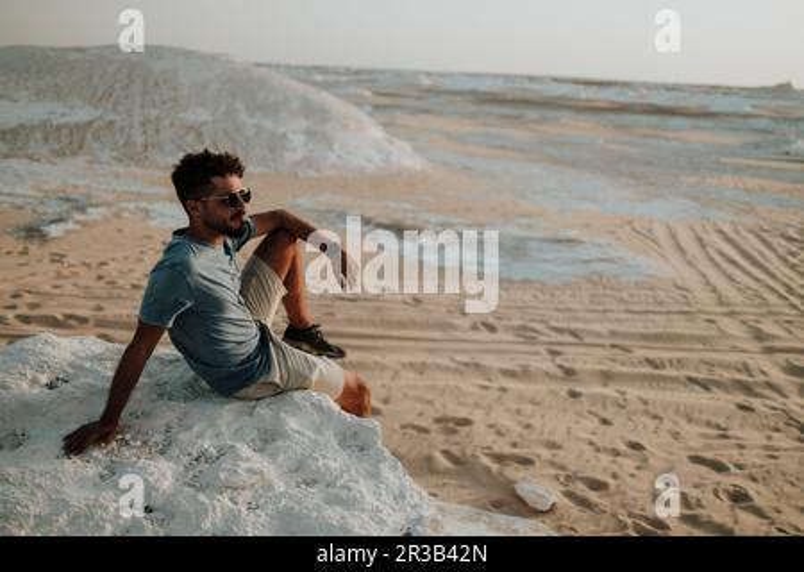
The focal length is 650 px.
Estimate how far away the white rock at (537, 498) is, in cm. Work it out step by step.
Edges: (514, 484), (553, 507)
Physical size: about 23.4 cm
Size in pixels = sqrt((553 - 514)^2 + (507 - 484)^2) = 45 px
Distance from the camera = focal length * physical size / size in pixels = 650 * 23.4 / 45 = 338.0 cm
